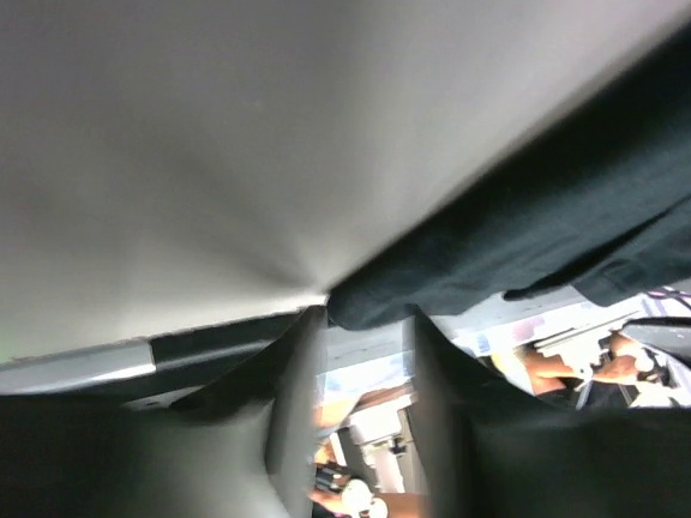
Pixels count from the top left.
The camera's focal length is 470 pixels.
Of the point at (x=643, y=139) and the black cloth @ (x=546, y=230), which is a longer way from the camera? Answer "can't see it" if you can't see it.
the black cloth @ (x=546, y=230)
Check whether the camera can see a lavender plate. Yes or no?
no
